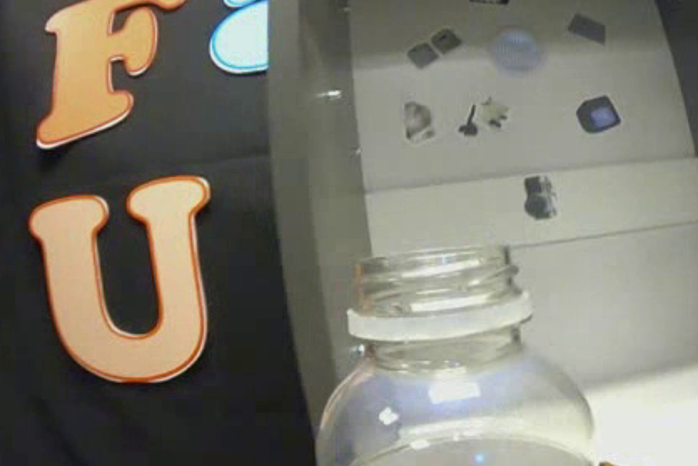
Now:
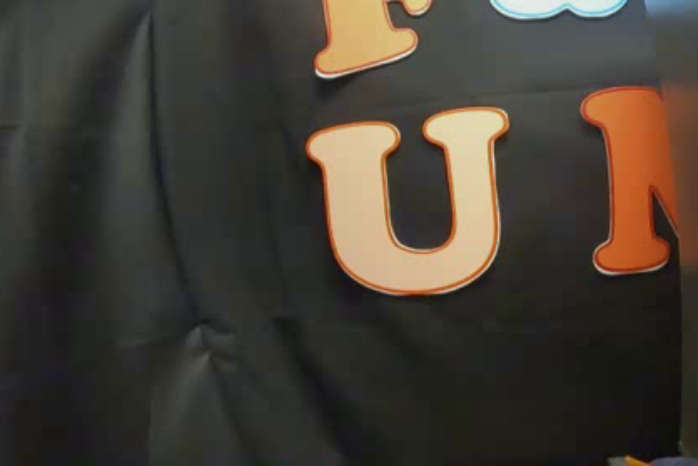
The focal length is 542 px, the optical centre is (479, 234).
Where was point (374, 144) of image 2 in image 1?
[86, 220]
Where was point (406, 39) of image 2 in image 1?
[122, 102]
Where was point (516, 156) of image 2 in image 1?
[225, 229]
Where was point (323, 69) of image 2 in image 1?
[43, 138]
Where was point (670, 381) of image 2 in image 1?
out of view
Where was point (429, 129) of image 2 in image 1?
[133, 203]
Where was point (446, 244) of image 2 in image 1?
[156, 329]
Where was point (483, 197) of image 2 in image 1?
[187, 277]
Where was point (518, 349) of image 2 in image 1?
[243, 445]
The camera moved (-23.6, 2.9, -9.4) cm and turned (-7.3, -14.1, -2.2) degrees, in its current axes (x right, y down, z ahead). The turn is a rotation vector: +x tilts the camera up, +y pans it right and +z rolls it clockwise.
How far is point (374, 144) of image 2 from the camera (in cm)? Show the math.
In image 1: (86, 220)
Lens distortion: too large to triangulate
Depth by eye ≈ 85.5 cm
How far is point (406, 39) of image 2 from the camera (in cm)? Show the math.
In image 1: (122, 102)
Lens distortion: too large to triangulate
Depth by eye ≈ 84.3 cm
